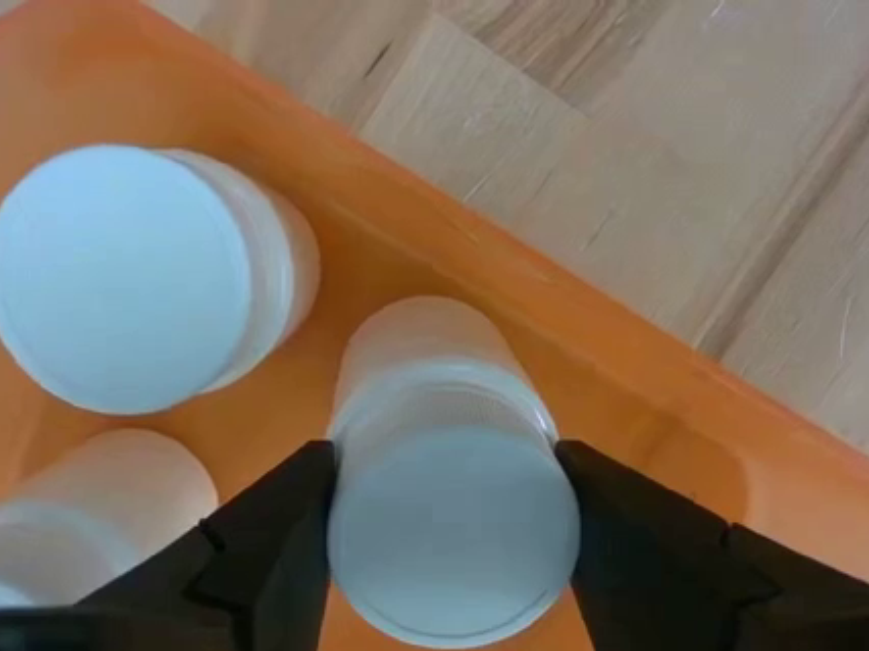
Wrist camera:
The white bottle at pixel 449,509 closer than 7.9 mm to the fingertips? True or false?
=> False.
